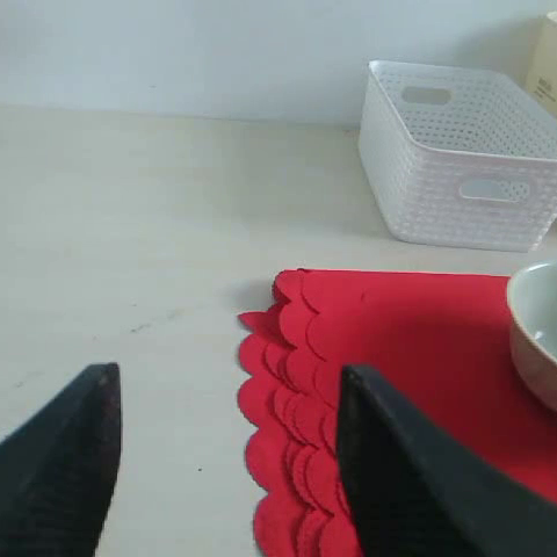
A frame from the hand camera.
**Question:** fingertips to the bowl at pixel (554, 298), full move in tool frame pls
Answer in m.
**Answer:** Move 0.214 meters right, 0.090 meters down and 0.247 meters forward.

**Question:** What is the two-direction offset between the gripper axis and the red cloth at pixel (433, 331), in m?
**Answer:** Shift 0.137 meters right and 0.114 meters down.

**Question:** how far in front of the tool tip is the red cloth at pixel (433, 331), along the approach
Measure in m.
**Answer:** 0.245 meters along the approach axis.

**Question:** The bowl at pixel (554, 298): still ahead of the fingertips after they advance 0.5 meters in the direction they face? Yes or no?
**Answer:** no

